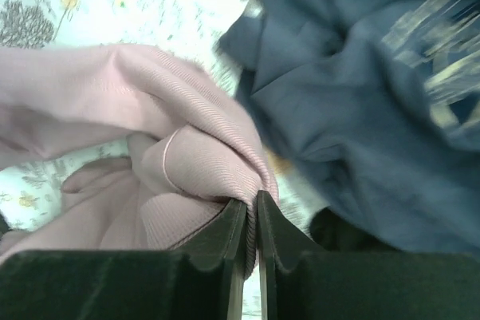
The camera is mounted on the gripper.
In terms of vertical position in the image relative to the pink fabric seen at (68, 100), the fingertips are further down.
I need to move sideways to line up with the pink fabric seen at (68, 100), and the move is 10.8 centimeters left.
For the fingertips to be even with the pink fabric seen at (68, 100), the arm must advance 5.9 centimeters.
